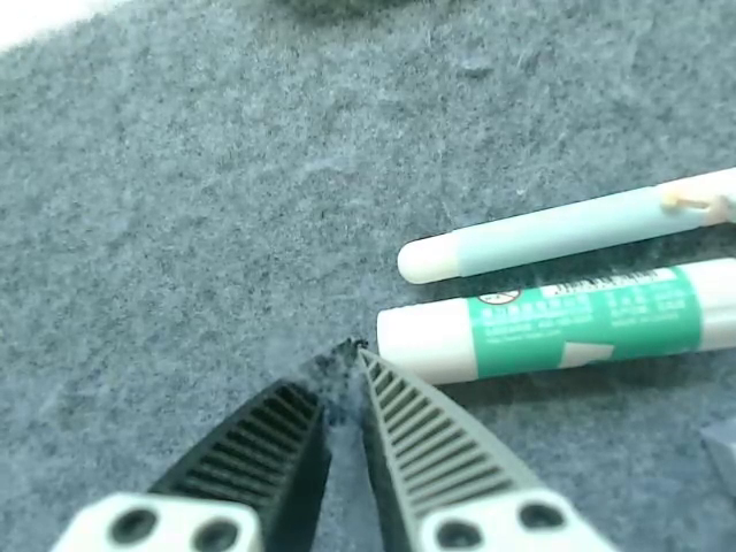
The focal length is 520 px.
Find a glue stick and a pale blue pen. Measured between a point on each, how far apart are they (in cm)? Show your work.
Glue stick: at (679, 309), depth ≈ 10.9 cm
Pale blue pen: at (688, 204), depth ≈ 11.8 cm
Difference in the image plane ≈ 2.5 cm
Depth difference = 11.8 - 10.9 = 0.9 cm
Distance = sqrt(difference in the image plane^2 + depth difference^2) = sqrt(2.5^2 + 0.9^2) = 2.7 cm
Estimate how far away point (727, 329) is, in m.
0.108
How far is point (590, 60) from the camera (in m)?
0.136
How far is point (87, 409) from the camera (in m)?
0.151
